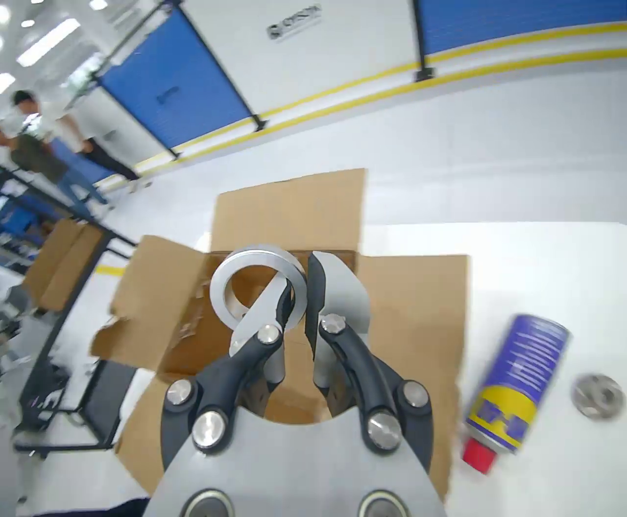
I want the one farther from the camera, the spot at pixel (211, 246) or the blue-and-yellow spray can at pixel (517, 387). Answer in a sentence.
The farther one is the spot at pixel (211, 246).

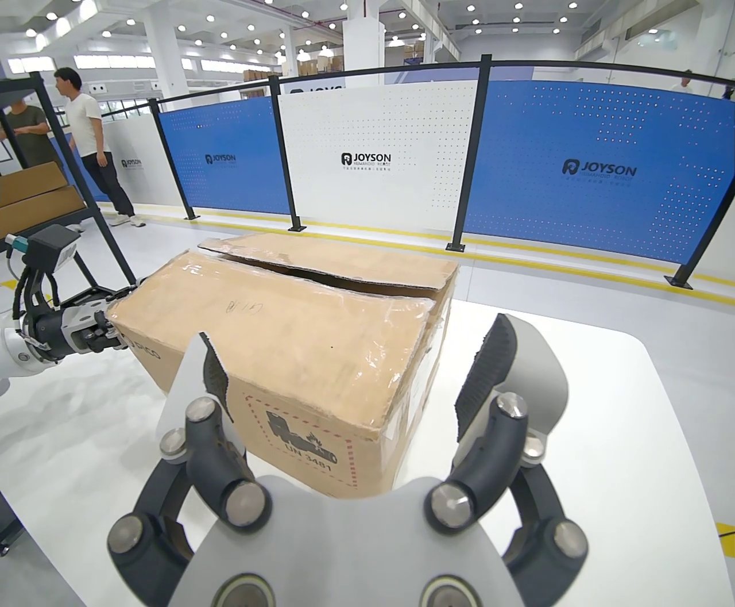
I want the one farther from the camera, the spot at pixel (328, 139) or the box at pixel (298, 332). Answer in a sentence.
The farther one is the spot at pixel (328, 139).

